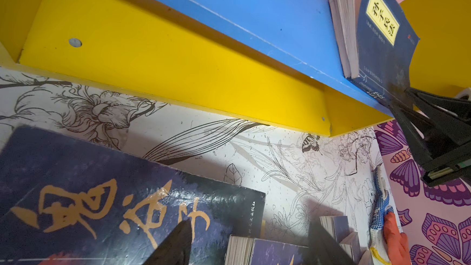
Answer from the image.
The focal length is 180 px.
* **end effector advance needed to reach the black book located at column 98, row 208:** 2.9 cm
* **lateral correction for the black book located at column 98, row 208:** left: 10.4 cm
